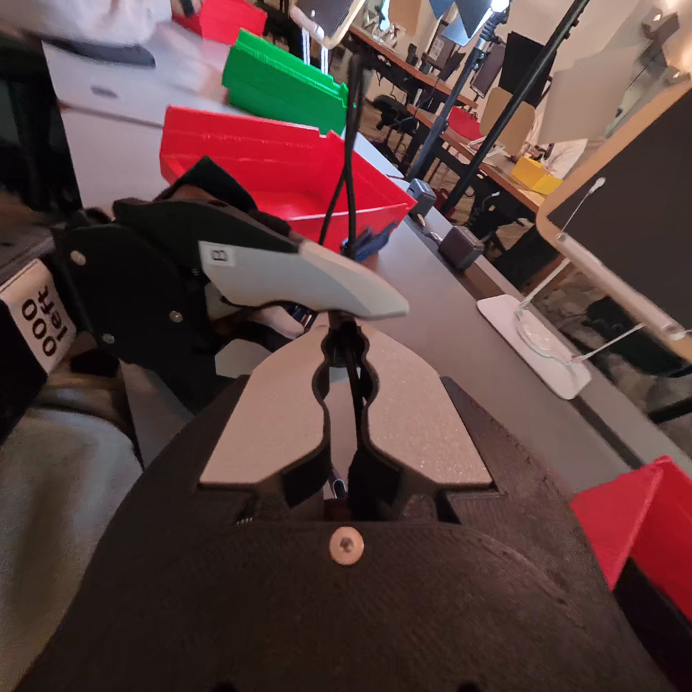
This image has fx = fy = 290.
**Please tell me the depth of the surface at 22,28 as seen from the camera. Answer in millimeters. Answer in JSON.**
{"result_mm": 482}

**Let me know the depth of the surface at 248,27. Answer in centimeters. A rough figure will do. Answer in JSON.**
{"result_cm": 98}

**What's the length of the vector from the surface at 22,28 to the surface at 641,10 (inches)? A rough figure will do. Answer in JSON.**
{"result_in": 223}

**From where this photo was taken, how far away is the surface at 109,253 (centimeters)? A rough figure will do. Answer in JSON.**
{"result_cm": 11}

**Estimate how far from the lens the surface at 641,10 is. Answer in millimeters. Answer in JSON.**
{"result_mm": 3218}

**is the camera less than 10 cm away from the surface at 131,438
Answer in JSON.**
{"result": false}

